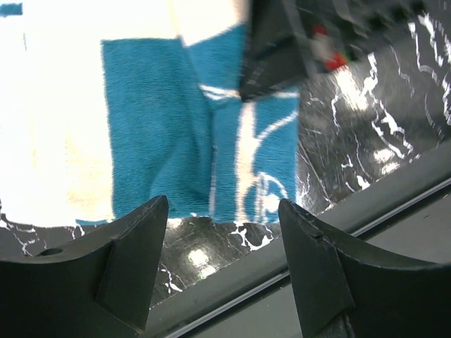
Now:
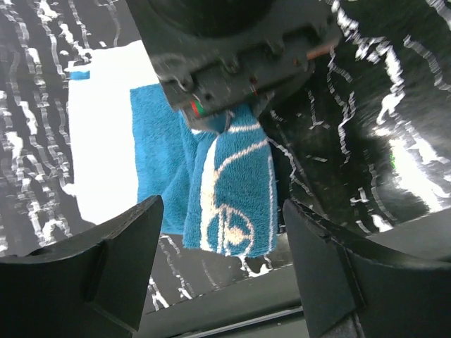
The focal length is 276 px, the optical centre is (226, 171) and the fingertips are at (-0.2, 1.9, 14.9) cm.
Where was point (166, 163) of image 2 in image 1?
[160, 136]
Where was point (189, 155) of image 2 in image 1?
[199, 126]
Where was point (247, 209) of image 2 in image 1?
[281, 176]
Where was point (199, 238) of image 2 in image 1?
[234, 210]
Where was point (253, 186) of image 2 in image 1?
[287, 154]
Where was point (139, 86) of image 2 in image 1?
[117, 39]
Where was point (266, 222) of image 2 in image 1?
[293, 189]
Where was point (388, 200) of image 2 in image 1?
[367, 163]
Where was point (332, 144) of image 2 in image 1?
[327, 118]
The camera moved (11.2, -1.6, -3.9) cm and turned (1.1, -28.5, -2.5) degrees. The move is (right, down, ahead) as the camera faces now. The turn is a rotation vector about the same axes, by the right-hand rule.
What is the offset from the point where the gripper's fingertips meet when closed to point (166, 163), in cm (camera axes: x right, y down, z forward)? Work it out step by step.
Same point in image 1: (160, 136)
Lens distortion: small
Without the rotation = (160, 136) rotated by (-1.1, 28.5, 2.5) degrees = (302, 141)
Parallax in x = 302 - 166 = 136 px
Pixels from centre = 302 - 226 = 76 px
Depth = (focal length * move right - pixels from centre * move ahead) / parallax = (276 * 11.2 - 76 * (-3.9)) / 136 = (3091.2 - (-296.4)) / 136 = 3387.6 / 136 = 24.9 cm
Right of the camera = (x - centre x) * depth / focal length = (166 - 226) * 24.9 / 276 = -5.4 cm
Down from the camera = (y - centre y) * depth / focal length = (163 - 171) * 24.9 / 276 = -0.7 cm
Offset = (right, down, depth) - fingertips = (-5.4, -0.7, 24.9) - (-0.2, 1.9, 14.9) = (-5.2, -2.6, 10.0) cm
Between the fingers? no
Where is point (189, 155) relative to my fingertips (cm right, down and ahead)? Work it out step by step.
Same point in image 1: (199, 126)
Lens distortion: small
Without the rotation = (199, 126) rotated by (-1.1, 28.5, 2.5) degrees = (345, 130)
Parallax in x = 345 - 189 = 156 px
Pixels from centre = 345 - 226 = 119 px
Depth = (focal length * move right - pixels from centre * move ahead) / parallax = (276 * 11.2 - 119 * (-3.9)) / 156 = (3091.2 - (-464.1)) / 156 = 3555.3 / 156 = 22.8 cm
Right of the camera = (x - centre x) * depth / focal length = (189 - 226) * 22.8 / 276 = -3.1 cm
Down from the camera = (y - centre y) * depth / focal length = (155 - 171) * 22.8 / 276 = -1.3 cm
Offset = (right, down, depth) - fingertips = (-3.1, -1.3, 22.8) - (-0.2, 1.9, 14.9) = (-2.9, -3.2, 7.9) cm
Between the fingers? no
